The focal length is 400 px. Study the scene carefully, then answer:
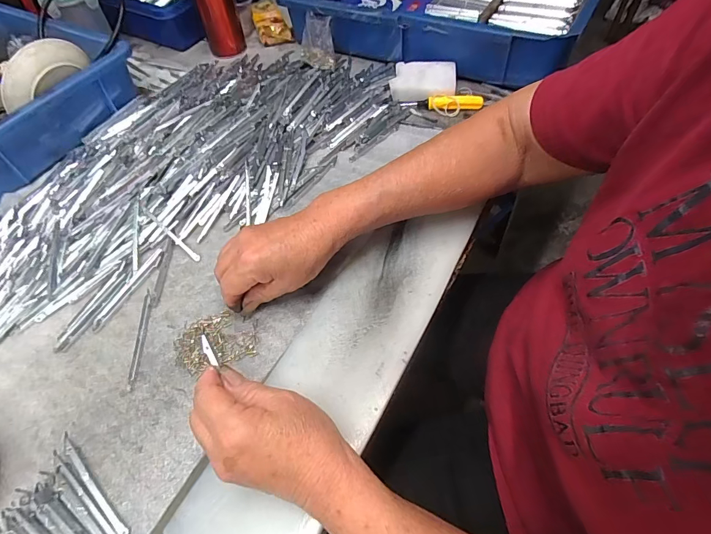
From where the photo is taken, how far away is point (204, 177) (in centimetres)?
43.8

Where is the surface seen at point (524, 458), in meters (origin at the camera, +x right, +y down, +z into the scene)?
(0.141, 0.160, 0.330)

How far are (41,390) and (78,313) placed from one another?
0.072m

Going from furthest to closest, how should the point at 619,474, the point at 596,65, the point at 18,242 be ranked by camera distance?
the point at 18,242 > the point at 596,65 > the point at 619,474

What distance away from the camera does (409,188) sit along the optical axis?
1.094ft

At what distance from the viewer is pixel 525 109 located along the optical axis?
1.027 ft

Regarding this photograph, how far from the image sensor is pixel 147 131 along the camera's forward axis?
18.99 inches

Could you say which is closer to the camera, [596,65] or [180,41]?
[596,65]

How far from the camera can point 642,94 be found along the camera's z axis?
0.742 ft

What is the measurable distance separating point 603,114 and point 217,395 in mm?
302

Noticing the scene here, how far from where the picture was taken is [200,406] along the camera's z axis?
0.249 meters

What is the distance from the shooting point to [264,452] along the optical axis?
0.230m

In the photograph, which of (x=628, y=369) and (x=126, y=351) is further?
(x=126, y=351)

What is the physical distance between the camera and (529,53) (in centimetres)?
47.5

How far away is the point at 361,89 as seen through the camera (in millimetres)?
524

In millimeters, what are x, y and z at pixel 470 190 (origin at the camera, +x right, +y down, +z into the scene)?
(99, -66, 338)

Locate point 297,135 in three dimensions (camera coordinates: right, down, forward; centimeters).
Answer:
(-7.1, -15.9, 48.1)

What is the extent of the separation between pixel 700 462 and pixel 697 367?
4.6 centimetres

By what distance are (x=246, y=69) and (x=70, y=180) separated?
27.7 cm

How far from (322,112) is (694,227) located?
1.307 ft

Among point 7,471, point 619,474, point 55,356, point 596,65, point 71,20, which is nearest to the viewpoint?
point 619,474

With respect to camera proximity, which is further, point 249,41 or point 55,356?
point 249,41

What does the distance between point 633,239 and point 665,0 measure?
1.877 metres
